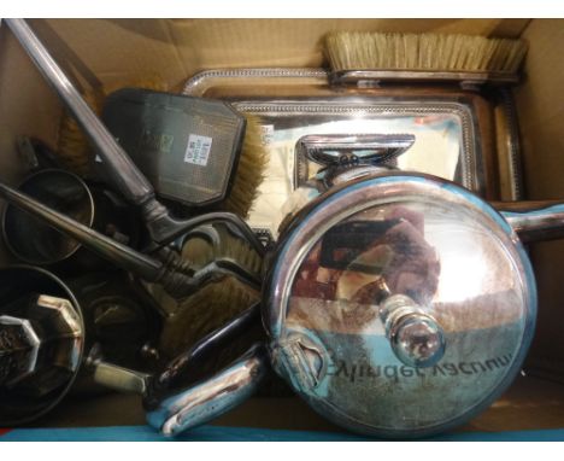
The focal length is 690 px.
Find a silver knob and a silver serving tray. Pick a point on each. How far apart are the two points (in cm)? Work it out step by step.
Silver knob: pixel (412, 332), depth ≈ 31.2 cm
Silver serving tray: pixel (354, 115), depth ≈ 54.6 cm
Difference in the image plane ≈ 13.8 cm
Depth difference = 54.6 - 31.2 = 23.4 cm
Straight-line distance = √(difference in the image plane² + depth difference²) = √(13.8² + 23.4²) = 27.2 cm
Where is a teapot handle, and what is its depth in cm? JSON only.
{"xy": [209, 395], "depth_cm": 33.4}
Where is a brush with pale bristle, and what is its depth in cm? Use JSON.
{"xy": [422, 52], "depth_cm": 53.5}
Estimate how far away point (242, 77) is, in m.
0.56
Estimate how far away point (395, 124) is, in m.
0.54
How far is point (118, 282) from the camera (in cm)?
48.3
